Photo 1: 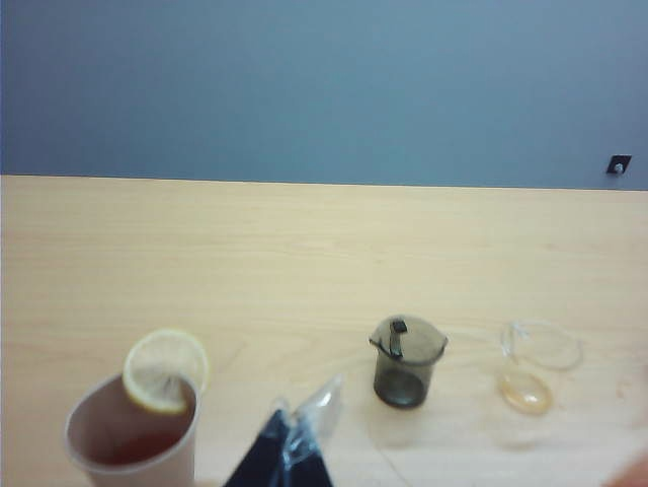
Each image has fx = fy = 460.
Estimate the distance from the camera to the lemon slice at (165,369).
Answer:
Estimated at 0.307 metres.
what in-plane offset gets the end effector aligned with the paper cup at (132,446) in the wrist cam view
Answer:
Approximately 0.130 metres left and 0.196 metres down.
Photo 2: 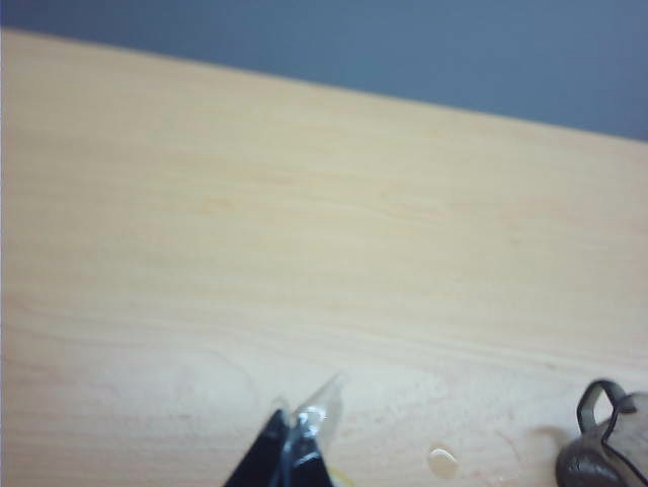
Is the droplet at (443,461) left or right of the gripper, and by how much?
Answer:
Looks like 0.070 metres right.
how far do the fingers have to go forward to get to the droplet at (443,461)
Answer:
0.104 metres or so.
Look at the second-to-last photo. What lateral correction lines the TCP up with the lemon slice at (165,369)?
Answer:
About 0.103 metres left.
